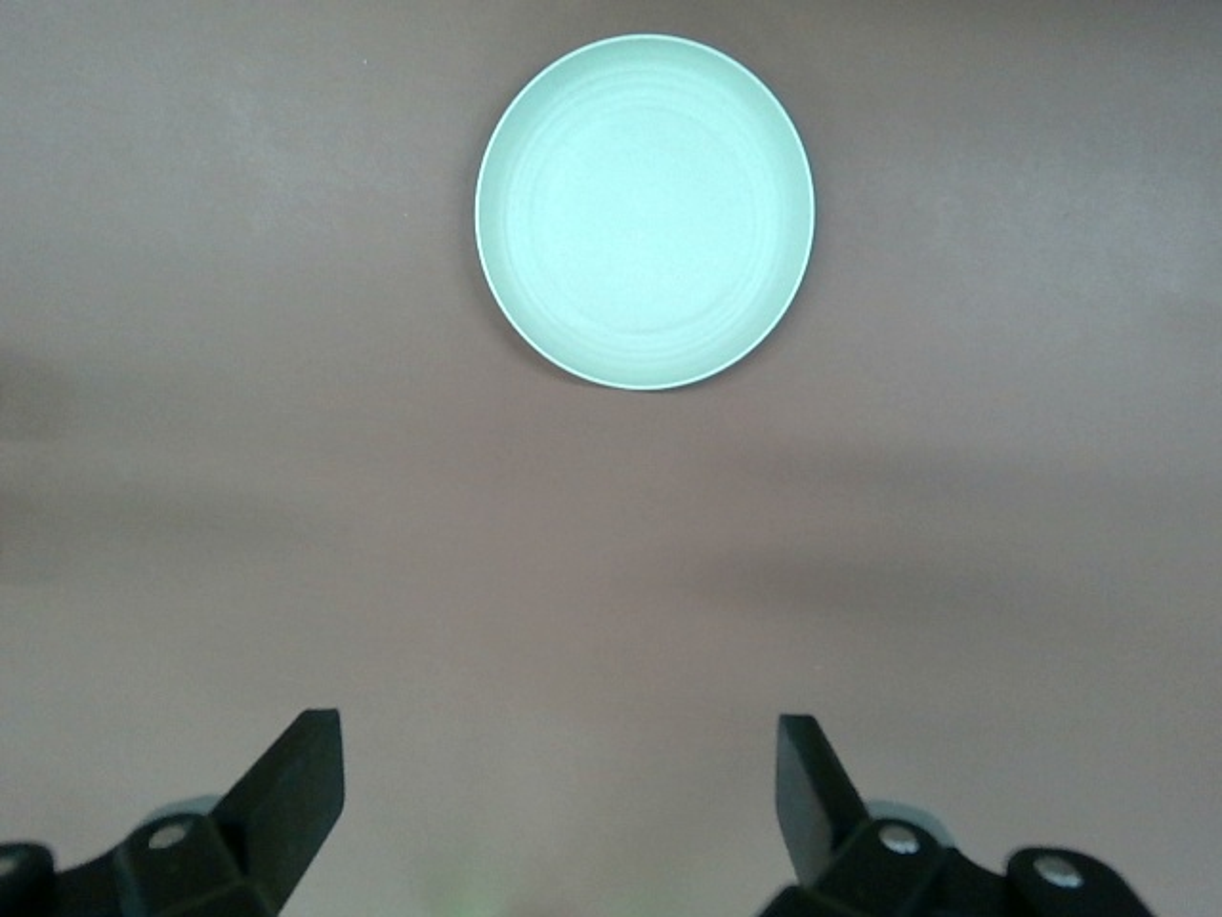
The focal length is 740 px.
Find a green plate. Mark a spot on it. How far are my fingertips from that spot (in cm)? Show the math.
Where the fingertips would meet: at (567, 730), depth ≈ 16.4 cm
Green plate: at (646, 190), depth ≈ 50.3 cm
Forward = object depth - fingertip depth = 50.3 - 16.4 = 33.9 cm
Right of the fingertips ≈ 3.2 cm
Down from the fingertips ≈ -24.5 cm
Straight-line distance = √(forward² + right² + down²) = √(33.9² + 3.2² + (-24.5)²) = 41.9 cm
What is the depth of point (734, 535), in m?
0.568
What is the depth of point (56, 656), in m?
0.591
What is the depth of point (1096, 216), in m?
0.512
